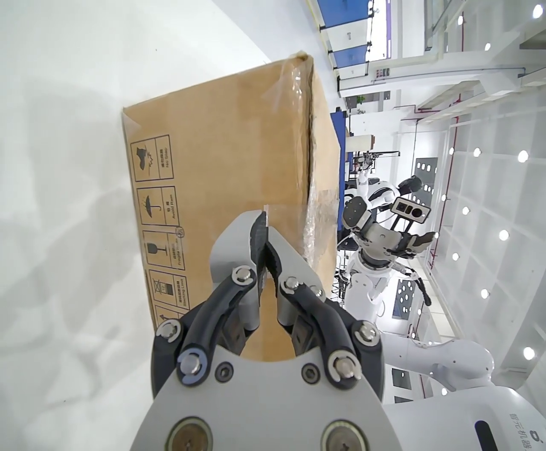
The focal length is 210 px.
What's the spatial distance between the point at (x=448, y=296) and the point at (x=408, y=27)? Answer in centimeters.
Best guess: 717.6 cm.
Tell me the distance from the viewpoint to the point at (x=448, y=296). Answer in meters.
Depth: 5.621 m.
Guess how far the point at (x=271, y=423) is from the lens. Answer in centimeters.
It's roughly 4.7 cm from the lens.
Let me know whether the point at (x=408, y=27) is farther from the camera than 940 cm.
no
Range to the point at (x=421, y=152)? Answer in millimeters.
Somewhere near 6367 mm.
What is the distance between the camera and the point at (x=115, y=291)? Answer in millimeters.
Its depth is about 170 mm.
